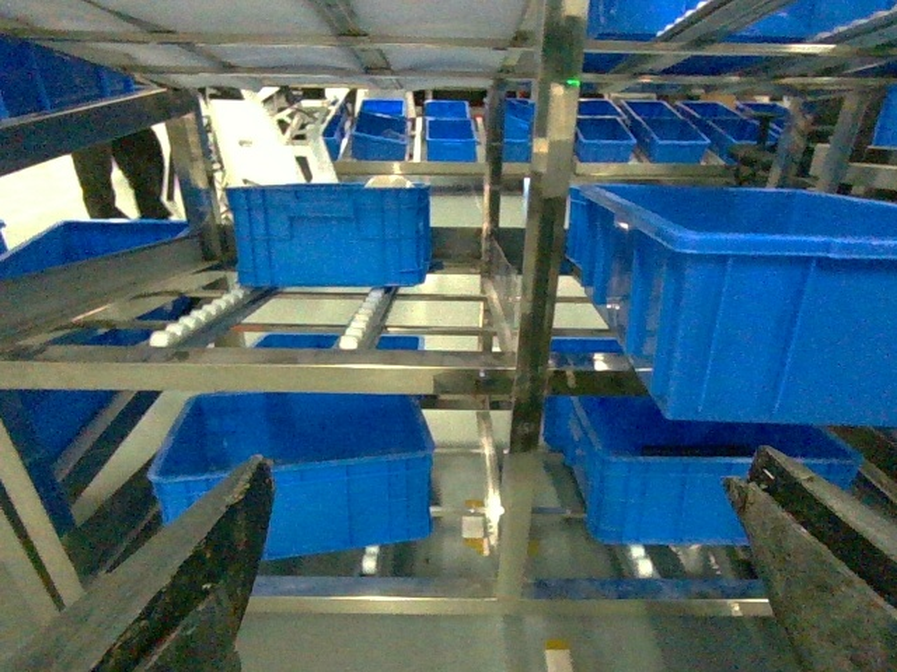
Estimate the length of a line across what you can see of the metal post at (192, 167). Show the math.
True size ≈ 29.7 cm
Opposite edges: (184, 116), (208, 258)
Size in pixels = sqrt((208 - 184)^2 + (258 - 116)^2) = 144 px
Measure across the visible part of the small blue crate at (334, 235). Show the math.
True size ≈ 31.5 cm
Opposite edges: (236, 235), (429, 235)
Size in pixels = 429 - 236 = 193 px
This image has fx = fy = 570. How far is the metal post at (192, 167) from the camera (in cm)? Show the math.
Depth = focal length * true size / size in pixels = 570 * 29.7 / 144 = 117.6 cm
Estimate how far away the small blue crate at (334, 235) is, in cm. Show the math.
Depth = focal length * true size / size in pixels = 570 * 31.5 / 193 = 93.0 cm
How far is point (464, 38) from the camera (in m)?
0.703
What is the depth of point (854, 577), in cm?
7.6
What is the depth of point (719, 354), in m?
0.481
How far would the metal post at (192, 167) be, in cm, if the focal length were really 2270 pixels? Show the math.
Depth = focal length * true size / size in pixels = 2270 * 29.7 / 144 = 468.2 cm
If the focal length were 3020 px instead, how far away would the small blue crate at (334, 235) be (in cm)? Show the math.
Depth = focal length * true size / size in pixels = 3020 * 31.5 / 193 = 492.9 cm
